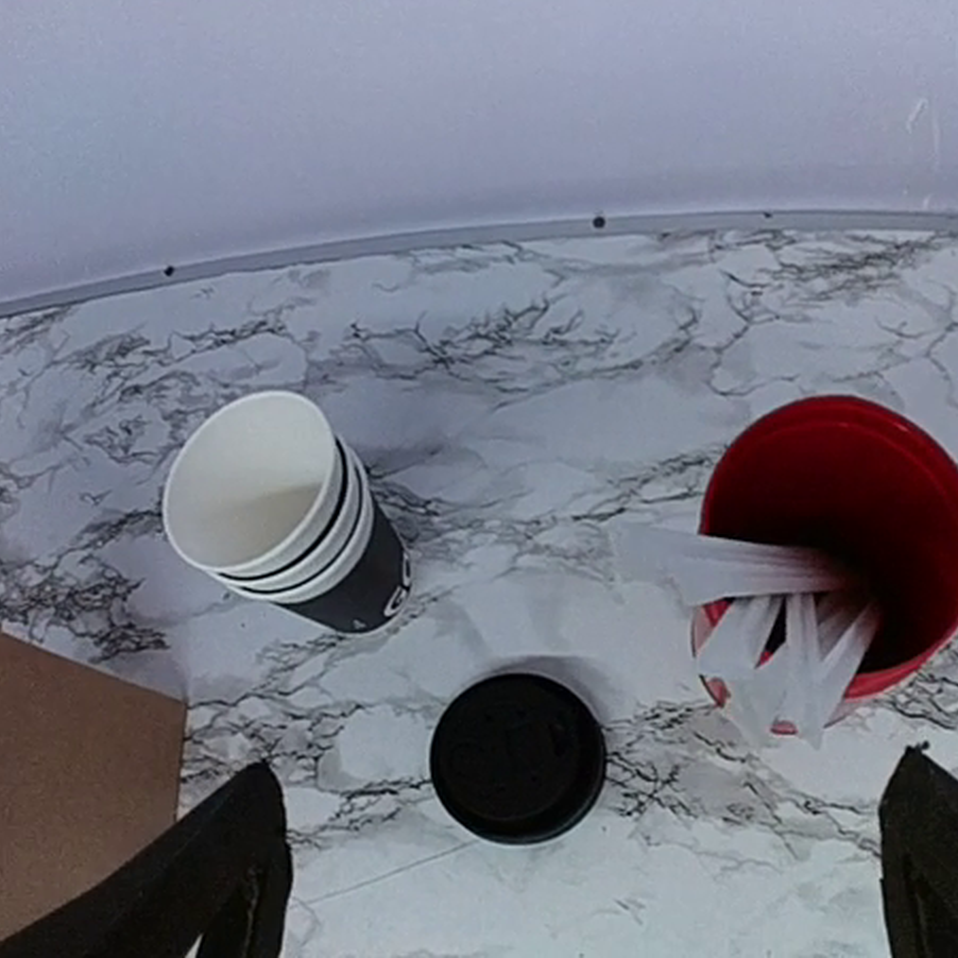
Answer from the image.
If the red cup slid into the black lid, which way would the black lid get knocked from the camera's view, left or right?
left
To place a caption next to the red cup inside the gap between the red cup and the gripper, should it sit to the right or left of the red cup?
left
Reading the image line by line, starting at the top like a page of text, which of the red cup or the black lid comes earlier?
the red cup
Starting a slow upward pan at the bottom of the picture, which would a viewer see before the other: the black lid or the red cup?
the black lid
